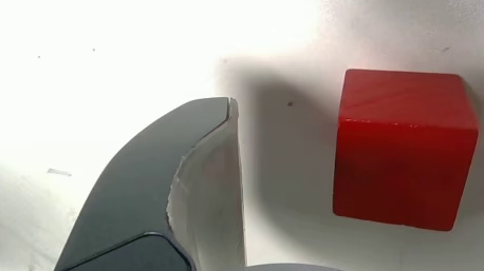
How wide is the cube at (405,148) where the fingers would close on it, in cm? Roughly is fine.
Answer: 4
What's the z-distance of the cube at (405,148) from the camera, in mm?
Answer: 125
